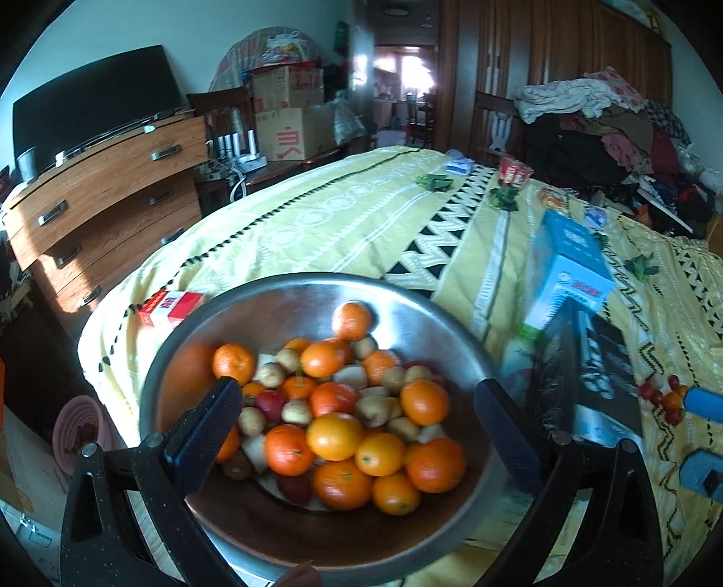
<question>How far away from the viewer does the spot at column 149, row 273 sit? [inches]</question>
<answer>Roughly 14.6 inches from the viewpoint.</answer>
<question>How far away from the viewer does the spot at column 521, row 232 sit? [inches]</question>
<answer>Roughly 22.6 inches from the viewpoint.</answer>
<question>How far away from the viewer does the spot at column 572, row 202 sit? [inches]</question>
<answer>Roughly 33.9 inches from the viewpoint.</answer>
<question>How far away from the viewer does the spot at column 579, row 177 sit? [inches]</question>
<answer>Roughly 40.4 inches from the viewpoint.</answer>
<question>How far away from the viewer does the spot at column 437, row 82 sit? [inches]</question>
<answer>Roughly 58.6 inches from the viewpoint.</answer>
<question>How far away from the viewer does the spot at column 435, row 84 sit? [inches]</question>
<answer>Roughly 59.3 inches from the viewpoint.</answer>
